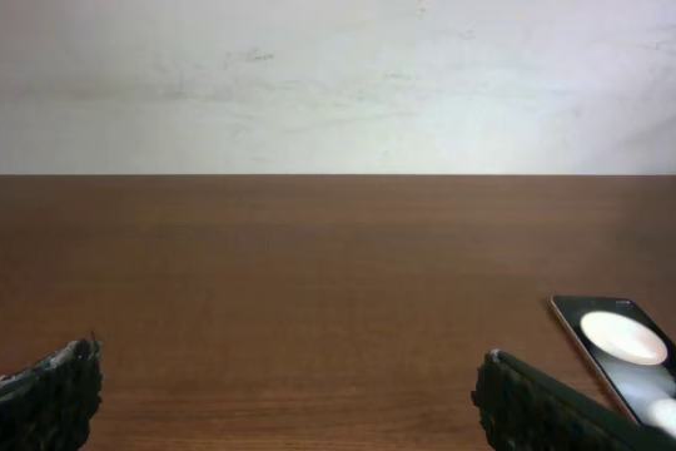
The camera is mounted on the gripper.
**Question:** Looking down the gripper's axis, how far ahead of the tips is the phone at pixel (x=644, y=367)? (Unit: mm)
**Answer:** roughly 155 millimetres

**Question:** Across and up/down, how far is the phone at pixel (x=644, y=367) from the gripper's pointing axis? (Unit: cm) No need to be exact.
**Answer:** right: 26 centimetres; down: 16 centimetres

